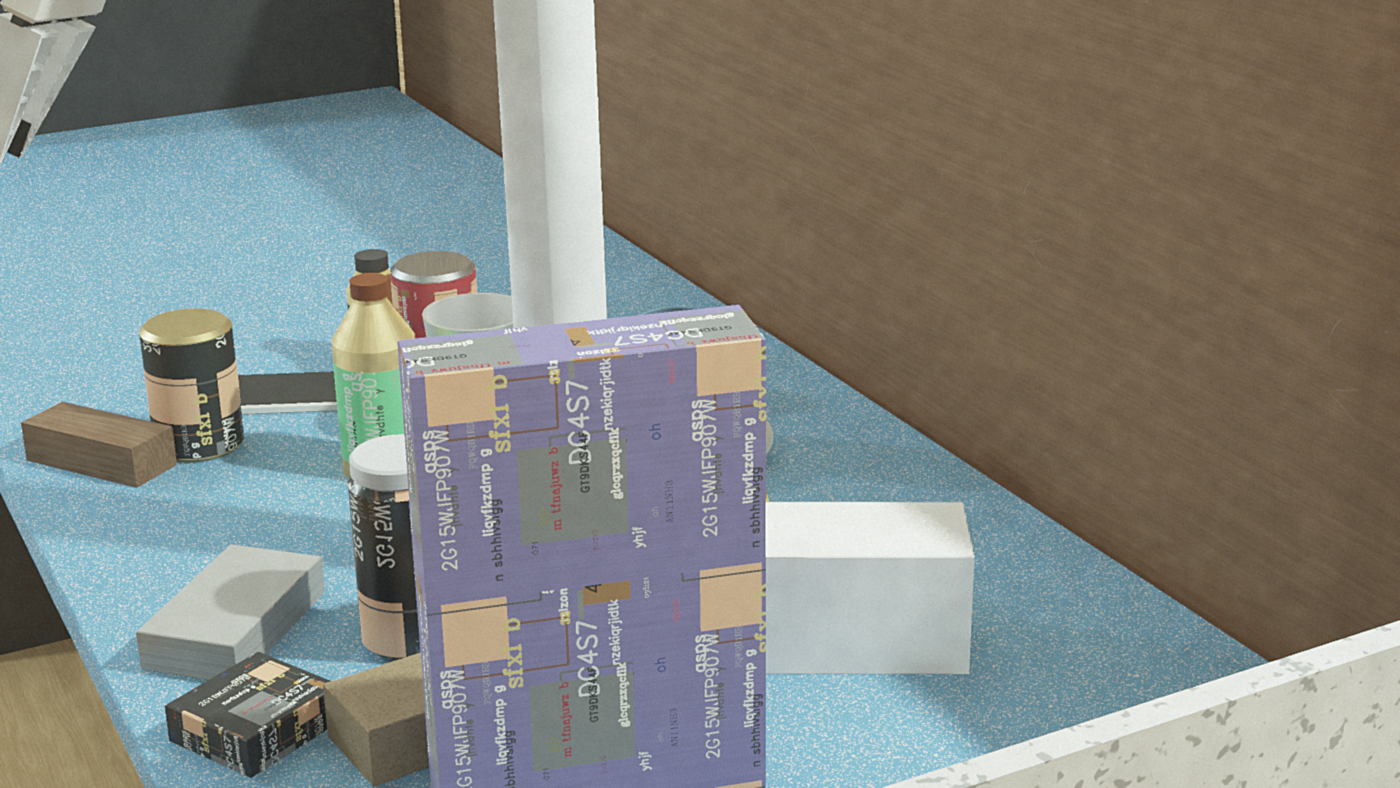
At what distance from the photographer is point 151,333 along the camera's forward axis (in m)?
1.67

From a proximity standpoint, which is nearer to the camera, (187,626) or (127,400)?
(187,626)

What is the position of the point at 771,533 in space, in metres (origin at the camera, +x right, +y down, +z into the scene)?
(0.047, 0.093, 1.377)

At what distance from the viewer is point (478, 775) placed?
1206 mm

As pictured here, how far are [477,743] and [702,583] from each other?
160mm

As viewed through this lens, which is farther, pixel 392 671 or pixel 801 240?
pixel 801 240

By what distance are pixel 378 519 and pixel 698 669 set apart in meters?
0.27

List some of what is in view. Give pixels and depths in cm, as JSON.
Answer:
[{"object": "can", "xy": [193, 381], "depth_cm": 166.9}]

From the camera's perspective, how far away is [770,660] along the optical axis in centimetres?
137.8

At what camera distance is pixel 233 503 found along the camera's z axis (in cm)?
163.0

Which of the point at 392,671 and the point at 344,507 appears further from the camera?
the point at 344,507

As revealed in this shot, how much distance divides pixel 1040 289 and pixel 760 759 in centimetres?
50.0

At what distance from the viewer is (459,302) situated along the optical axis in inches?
68.01

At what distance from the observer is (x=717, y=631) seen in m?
1.21

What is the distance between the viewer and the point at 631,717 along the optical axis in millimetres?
1217

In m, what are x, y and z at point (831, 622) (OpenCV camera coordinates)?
(0.087, 0.150, 1.366)

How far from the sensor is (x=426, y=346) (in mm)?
1140

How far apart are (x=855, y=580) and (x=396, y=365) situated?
0.46 metres
